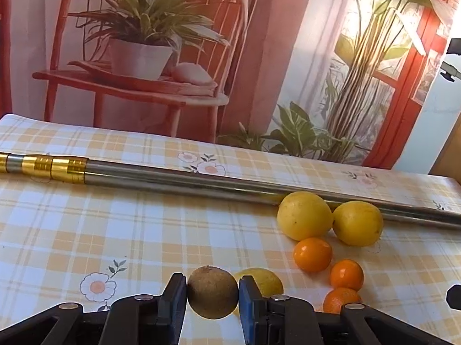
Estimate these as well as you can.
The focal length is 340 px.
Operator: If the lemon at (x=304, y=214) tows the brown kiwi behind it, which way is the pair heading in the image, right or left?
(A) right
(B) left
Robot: (A) right
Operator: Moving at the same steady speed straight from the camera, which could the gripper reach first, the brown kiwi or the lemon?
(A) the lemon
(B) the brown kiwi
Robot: (B) the brown kiwi
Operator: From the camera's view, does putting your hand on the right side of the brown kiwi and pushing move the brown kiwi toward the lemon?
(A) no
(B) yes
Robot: (A) no
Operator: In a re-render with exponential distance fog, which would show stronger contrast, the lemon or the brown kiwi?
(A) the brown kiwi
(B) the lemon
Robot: (A) the brown kiwi
